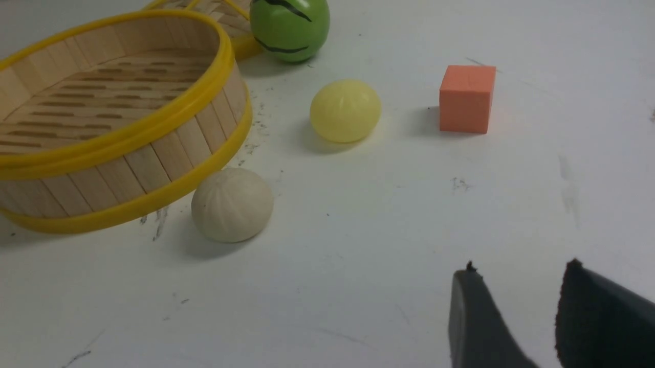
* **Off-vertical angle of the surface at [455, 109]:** 2°
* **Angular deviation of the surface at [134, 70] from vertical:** 88°
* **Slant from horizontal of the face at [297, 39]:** 77°
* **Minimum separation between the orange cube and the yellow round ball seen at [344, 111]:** 4 centimeters
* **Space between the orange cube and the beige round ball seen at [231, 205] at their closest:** 14 centimeters
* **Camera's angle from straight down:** 47°
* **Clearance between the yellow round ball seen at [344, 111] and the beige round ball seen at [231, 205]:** 7 centimeters
